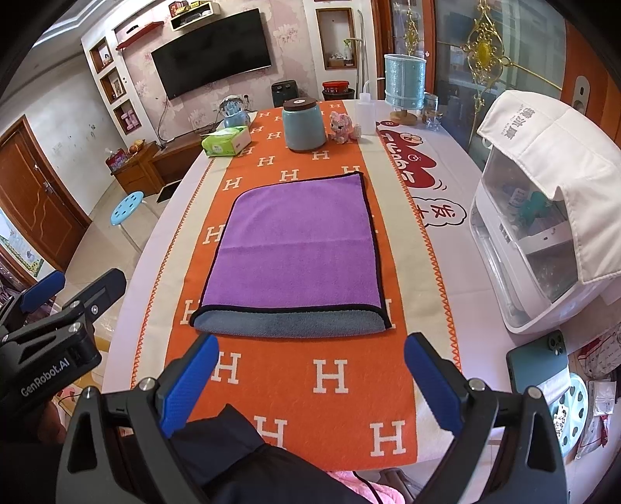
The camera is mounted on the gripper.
What's the straight distance from the green tissue pack seen at <226, 142> over to the small pink plush toy seen at <344, 125> (mm)? Digits only. 349
how far between the brown lid seen at <300, 102> and the counter seen at <438, 202>
(in mm) Digits only. 420
How far does the camera sit from the green tissue pack seen at <226, 142> (mm)? Digits only. 615
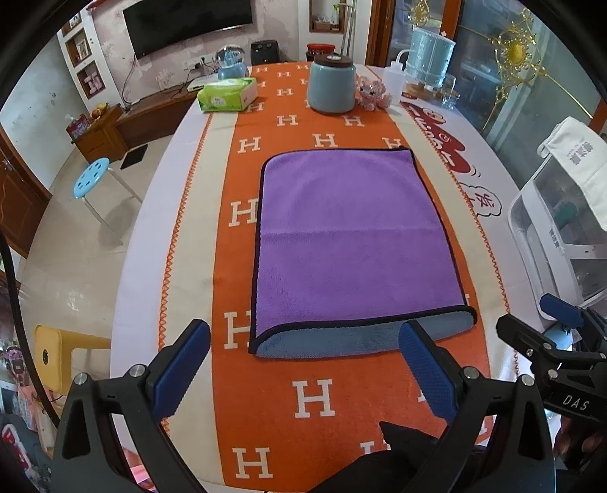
What's the straight distance from the green tissue pack seen at <228, 95> over to the purple towel seen at <353, 235> (mm)? Digits only. 461
how far between the blue-grey jar seen at <331, 85> and the orange table runner seen at <315, 394>
(in mm) Digits only. 558
How far does the camera sit from the pink toy seen at <374, 93> (mm)? Digits only. 454
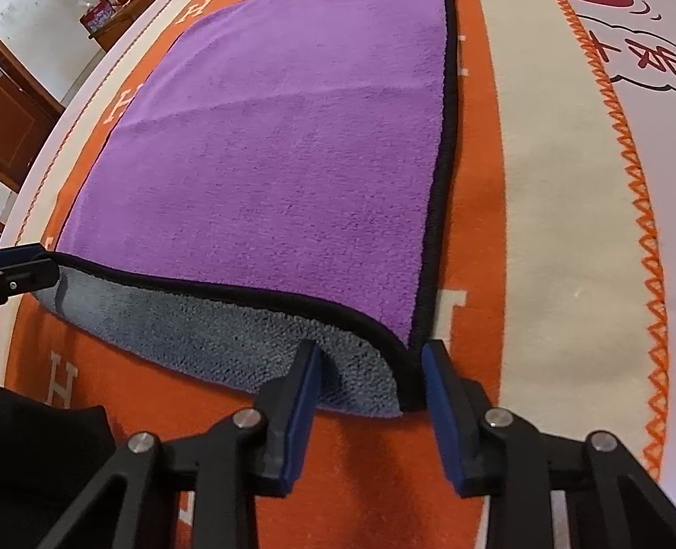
What's the straight distance from the point at <300, 27> over to the point at <639, 68> (mm)? Digits only. 253
how far between the point at <97, 437> and the point at <275, 183>
(in mm) Digits only. 164
How far does the camera sit from the point at <338, 254> (mm)? Digits only. 153
